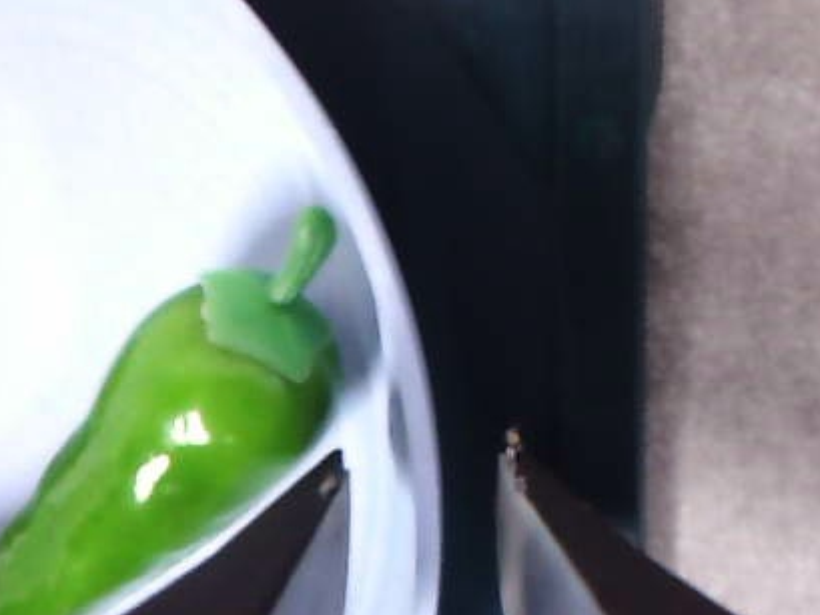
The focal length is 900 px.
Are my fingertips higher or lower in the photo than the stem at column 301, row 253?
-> lower
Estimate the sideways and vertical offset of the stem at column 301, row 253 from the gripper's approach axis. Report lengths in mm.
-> left by 18 mm, up by 31 mm
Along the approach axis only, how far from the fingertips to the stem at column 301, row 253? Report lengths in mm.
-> 9 mm
